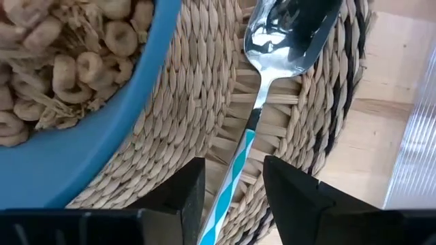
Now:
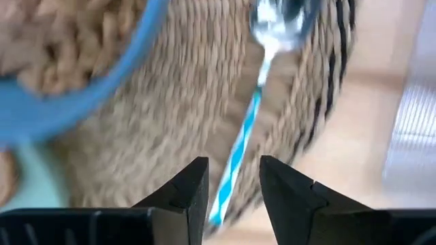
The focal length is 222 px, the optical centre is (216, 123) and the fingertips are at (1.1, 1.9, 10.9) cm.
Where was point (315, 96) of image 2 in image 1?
[315, 132]
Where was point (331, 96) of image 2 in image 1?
[333, 131]
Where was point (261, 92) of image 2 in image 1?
[258, 118]
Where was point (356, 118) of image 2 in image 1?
[358, 151]
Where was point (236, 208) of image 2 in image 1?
out of view
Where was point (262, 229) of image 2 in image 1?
out of view
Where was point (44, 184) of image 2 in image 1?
out of view
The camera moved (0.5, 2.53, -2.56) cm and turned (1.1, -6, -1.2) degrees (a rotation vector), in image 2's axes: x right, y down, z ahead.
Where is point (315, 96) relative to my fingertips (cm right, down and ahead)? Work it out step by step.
Same point in image 1: (315, 132)
Lens distortion: small
Without the rotation = (315, 132) rotated by (-1.1, 6, 1.2) degrees = (344, 139)
Disparity in y = 139 − 96 = 43 px
Pixels from centre = 139 − 123 = 16 px
Depth = (focal length × move down − pixels from centre × move ahead) / disparity = (222 × 2.53 − 16 × (-2.56)) / 43 = (561.66 − (-40.96)) / 43 = 602.62 / 43 = 14.0 cm
Right of the camera = (x − centre x) × depth / focal length = (315 − 216) × 14.0 / 222 = 6.2 cm
Down from the camera = (y − centre y) × depth / focal length = (96 − 123) × 14.0 / 222 = -1.7 cm
From the fingertips = (right, down, depth) − fingertips = (6.2, -1.7, 14.0) − (1.1, 1.9, 10.9) = (5.1, -3.6, 3.1) cm
Would closing now pinch that exact spot? no
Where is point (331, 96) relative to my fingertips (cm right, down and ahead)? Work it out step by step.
Same point in image 1: (333, 131)
Lens distortion: small
Without the rotation = (333, 131) rotated by (-1.1, 6, 1.2) degrees = (364, 139)
Disparity in y = 139 − 96 = 43 px
Pixels from centre = 139 − 123 = 16 px
Depth = (focal length × move down − pixels from centre × move ahead) / disparity = (222 × 2.53 − 16 × (-2.56)) / 43 = (561.66 − (-40.96)) / 43 = 602.62 / 43 = 14.0 cm
Right of the camera = (x − centre x) × depth / focal length = (331 − 216) × 14.0 / 222 = 7.3 cm
Down from the camera = (y − centre y) × depth / focal length = (96 − 123) × 14.0 / 222 = -1.7 cm
From the fingertips = (right, down, depth) − fingertips = (7.3, -1.7, 14.0) − (1.1, 1.9, 10.9) = (6.2, -3.6, 3.1) cm
Would closing now pinch that exact spot? no
